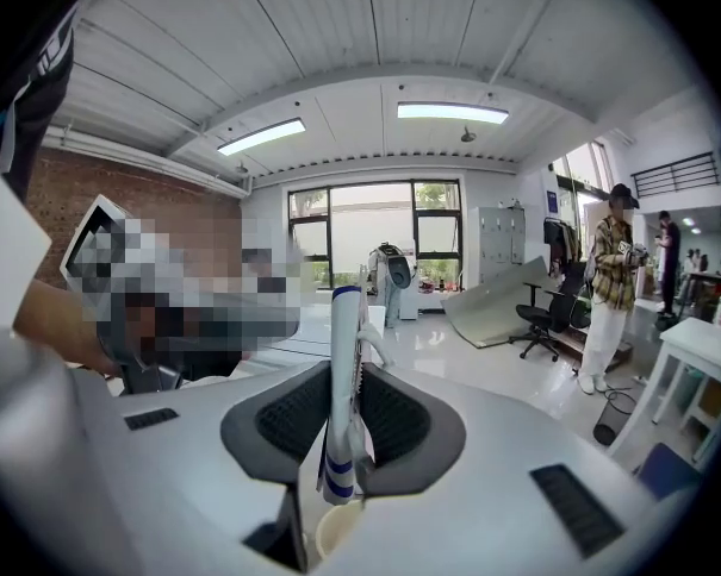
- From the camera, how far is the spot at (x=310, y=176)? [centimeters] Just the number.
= 300.0
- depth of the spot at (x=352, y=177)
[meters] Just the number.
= 3.030
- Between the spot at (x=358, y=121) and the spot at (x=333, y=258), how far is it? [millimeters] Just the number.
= 2448
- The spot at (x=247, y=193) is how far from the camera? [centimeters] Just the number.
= 301.0
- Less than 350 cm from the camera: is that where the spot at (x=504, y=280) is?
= yep
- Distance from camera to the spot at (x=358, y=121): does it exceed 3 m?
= nope
